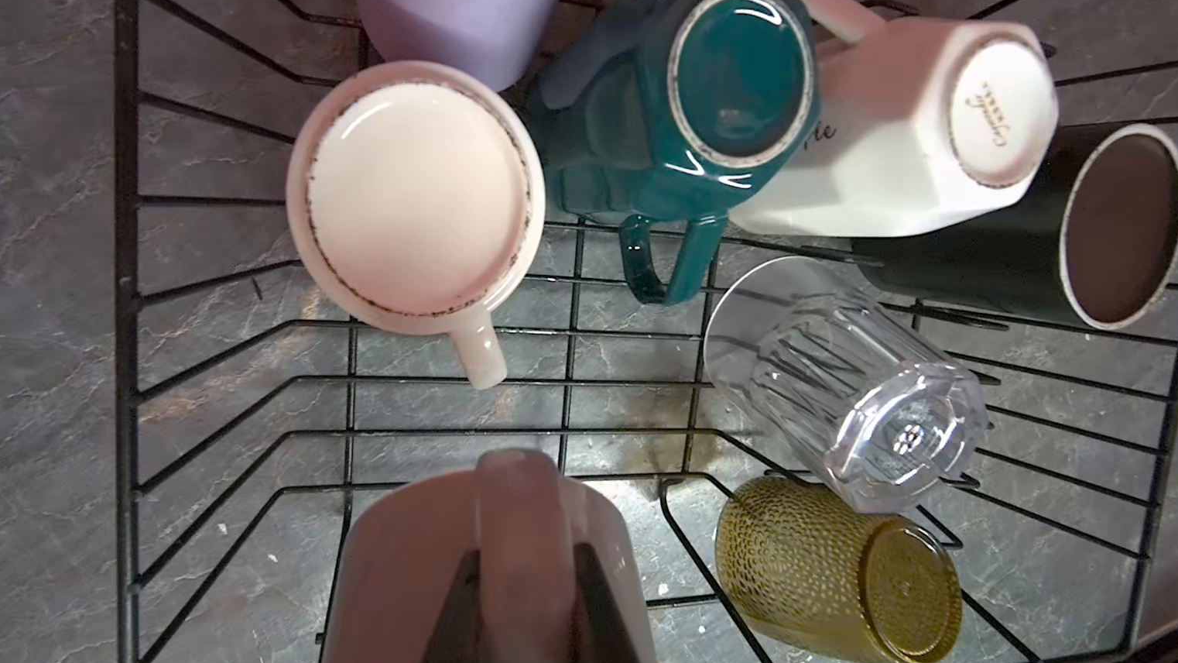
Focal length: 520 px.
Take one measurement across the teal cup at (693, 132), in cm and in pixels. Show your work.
Real size ≈ 7.5 cm
Opposite edges: (570, 46), (765, 182)
Size in the image = √((765 − 570)² + (182 − 46)²) = 238 px
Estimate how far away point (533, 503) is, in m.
0.087
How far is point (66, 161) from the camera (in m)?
0.232
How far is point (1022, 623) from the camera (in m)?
0.419
